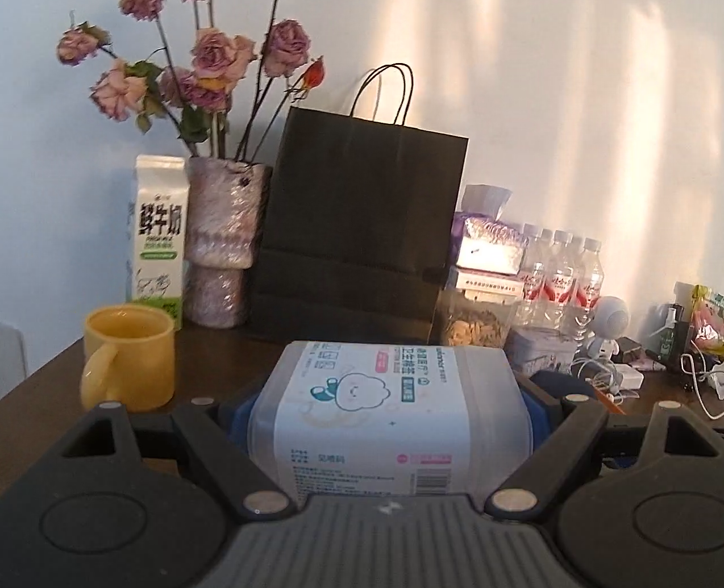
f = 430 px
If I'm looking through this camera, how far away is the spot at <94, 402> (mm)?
It's roughly 292 millimeters from the lens.
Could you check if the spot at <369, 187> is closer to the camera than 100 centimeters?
Yes.
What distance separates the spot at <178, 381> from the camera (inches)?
17 inches, roughly.
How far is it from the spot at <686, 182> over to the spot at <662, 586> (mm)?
951 millimeters or so.
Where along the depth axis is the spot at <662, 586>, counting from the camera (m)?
Its depth is about 0.03 meters.
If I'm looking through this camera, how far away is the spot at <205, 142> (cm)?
The depth is 55 centimeters.
